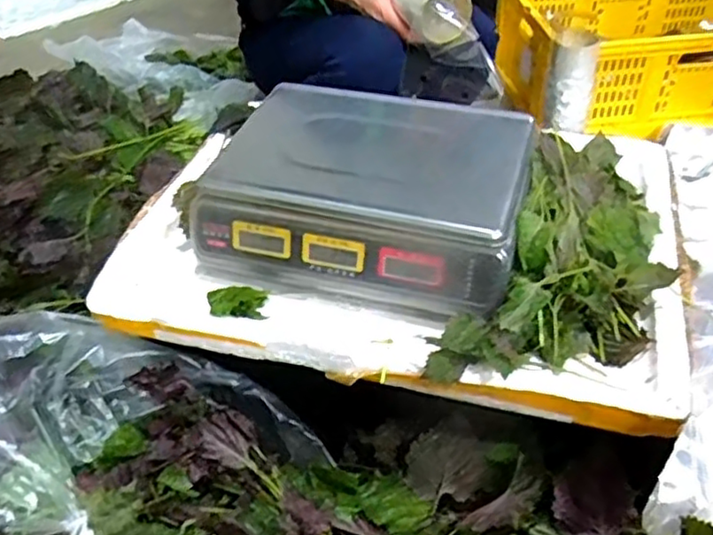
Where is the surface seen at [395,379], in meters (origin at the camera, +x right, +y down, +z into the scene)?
(0.036, 0.102, 0.611)

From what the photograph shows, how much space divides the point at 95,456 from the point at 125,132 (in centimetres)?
72.6

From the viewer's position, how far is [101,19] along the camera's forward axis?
2.060 m

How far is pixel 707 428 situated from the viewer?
2.737ft

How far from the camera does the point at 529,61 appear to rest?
1.448m

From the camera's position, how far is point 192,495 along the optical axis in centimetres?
65.3

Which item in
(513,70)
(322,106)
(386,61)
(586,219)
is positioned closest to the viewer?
(586,219)

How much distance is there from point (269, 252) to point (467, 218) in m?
0.204

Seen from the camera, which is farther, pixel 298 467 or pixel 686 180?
pixel 686 180

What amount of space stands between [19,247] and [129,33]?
1.024 meters

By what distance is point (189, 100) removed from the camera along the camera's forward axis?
1.450m

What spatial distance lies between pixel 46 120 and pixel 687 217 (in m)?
1.167

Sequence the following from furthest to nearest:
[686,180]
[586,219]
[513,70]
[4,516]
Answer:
1. [513,70]
2. [686,180]
3. [586,219]
4. [4,516]

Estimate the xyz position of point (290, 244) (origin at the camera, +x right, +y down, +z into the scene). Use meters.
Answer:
(-0.067, -0.024, 0.679)

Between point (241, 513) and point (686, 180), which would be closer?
point (241, 513)

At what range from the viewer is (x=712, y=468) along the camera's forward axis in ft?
2.601

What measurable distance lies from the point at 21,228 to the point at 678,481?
946 millimetres

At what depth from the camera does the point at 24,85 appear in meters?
1.219

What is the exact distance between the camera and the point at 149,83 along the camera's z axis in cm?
145.9

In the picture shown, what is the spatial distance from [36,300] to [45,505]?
38.5 centimetres

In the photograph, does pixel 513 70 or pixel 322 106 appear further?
pixel 513 70

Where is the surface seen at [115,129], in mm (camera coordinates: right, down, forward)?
(-452, -258, 1256)

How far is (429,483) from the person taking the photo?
2.272ft
